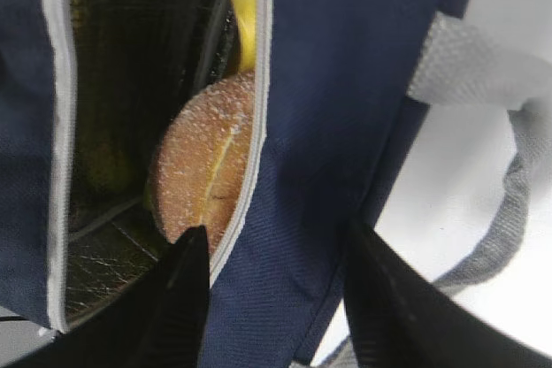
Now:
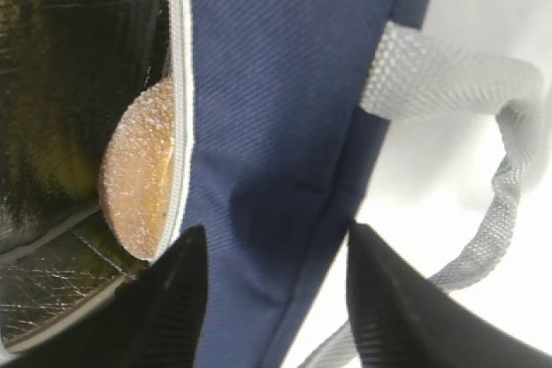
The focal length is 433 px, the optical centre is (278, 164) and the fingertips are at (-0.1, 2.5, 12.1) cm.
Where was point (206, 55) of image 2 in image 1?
[281, 51]
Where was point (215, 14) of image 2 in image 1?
[290, 13]
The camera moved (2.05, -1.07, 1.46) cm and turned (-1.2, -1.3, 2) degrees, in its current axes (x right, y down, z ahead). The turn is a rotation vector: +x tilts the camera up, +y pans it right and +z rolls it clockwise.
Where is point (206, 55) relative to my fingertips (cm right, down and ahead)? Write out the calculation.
Same point in image 1: (281, 51)
Lens distortion: small
With the camera's turn undone = (281, 51) rotated by (1.2, 1.3, -2) degrees = (287, 41)
Disparity in x = 287 − 206 = 81 px
Pixels from centre = 287 − 278 = 9 px
Depth = (focal length × move right − pixels from centre × move ahead) ÷ disparity = (433 × 2.05 − 9 × 1.46) ÷ 81 = (887.65 − 13.14) ÷ 81 = 874.51 ÷ 81 = 10.8 cm
Right of the camera = (x − centre x) × depth ÷ focal length = (206 − 278) × 10.8 ÷ 433 = -1.8 cm
Down from the camera = (y − centre y) × depth ÷ focal length = (55 − 164) × 10.8 ÷ 433 = -2.7 cm
From the fingertips = (right, down, depth) − fingertips = (-1.8, -2.7, 10.8) − (-0.1, 2.5, 12.1) = (-1.7, -5.2, -1.3) cm
Between the fingers? no
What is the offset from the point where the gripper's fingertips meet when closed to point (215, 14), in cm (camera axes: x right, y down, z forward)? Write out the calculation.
Same point in image 1: (290, 13)
Lens distortion: small
With the camera's turn undone = (290, 13) rotated by (1.2, 1.3, -2) degrees = (294, 2)
Disparity in x = 294 − 215 = 79 px
Pixels from centre = 294 − 278 = 16 px
Depth = (focal length × move right − pixels from centre × move ahead) ÷ disparity = (433 × 2.05 − 16 × 1.46) ÷ 79 = (887.65 − 23.36) ÷ 79 = 864.29 ÷ 79 = 10.9 cm
Right of the camera = (x − centre x) × depth ÷ focal length = (215 − 278) × 10.9 ÷ 433 = -1.6 cm
Down from the camera = (y − centre y) × depth ÷ focal length = (14 − 164) × 10.9 ÷ 433 = -3.8 cm
From the fingertips = (right, down, depth) − fingertips = (-1.6, -3.8, 10.9) − (-0.1, 2.5, 12.1) = (-1.5, -6.3, -1.2) cm
Between the fingers? no
